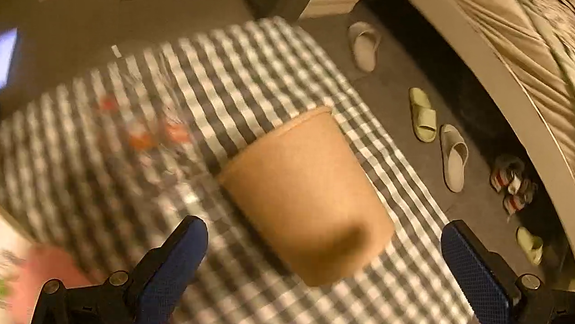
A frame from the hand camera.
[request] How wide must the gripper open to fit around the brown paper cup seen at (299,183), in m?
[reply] 0.069 meters
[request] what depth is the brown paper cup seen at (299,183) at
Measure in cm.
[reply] 13.6 centimeters
